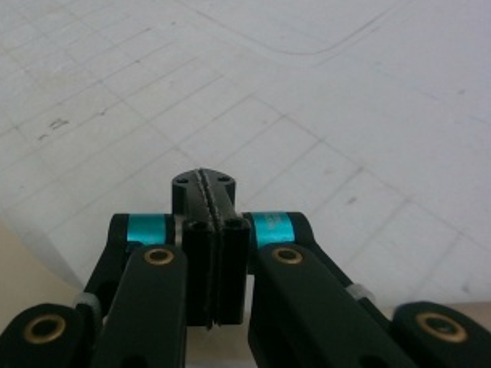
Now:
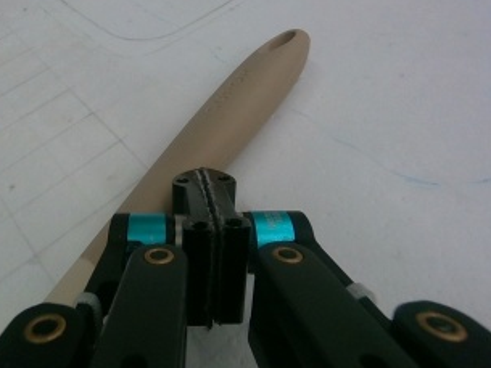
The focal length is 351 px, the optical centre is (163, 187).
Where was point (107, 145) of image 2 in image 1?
[310, 144]
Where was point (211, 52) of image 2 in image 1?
[372, 66]
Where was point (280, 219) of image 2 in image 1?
on the gripper
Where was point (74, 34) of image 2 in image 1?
[234, 46]
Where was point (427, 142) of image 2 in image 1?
out of view
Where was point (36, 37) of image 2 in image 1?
[196, 48]
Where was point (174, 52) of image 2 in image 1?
[338, 65]
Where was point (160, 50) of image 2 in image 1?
[323, 63]
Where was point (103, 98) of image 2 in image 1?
[288, 103]
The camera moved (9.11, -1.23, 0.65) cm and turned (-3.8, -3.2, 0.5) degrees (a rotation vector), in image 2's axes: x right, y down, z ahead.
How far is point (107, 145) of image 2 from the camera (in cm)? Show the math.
Same point in image 1: (310, 144)
Lens distortion: small
Corrected for the turn = (310, 144) rotated by (3.8, 3.2, -0.5) degrees = (335, 117)
Disparity in x = 335 − 107 = 228 px
Pixels from centre = 335 − 163 = 172 px
Depth = (focal length × move right − pixels from centre × move ahead) ÷ disparity = (351 × 9.11 − 172 × 0.65) ÷ 228 = (3197.61 − 111.8) ÷ 228 = 3085.81 ÷ 228 = 13.5 cm
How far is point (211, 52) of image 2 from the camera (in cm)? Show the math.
Same point in image 1: (372, 66)
Lens distortion: small
Corrected for the turn = (372, 66) rotated by (3.8, 3.2, -0.5) degrees = (404, 32)
Disparity in x = 404 − 211 = 193 px
Pixels from centre = 404 − 163 = 241 px
Depth = (focal length × move right − pixels from centre × move ahead) ÷ disparity = (351 × 9.11 − 241 × 0.65) ÷ 193 = (3197.61 − 156.65) ÷ 193 = 3040.96 ÷ 193 = 15.8 cm
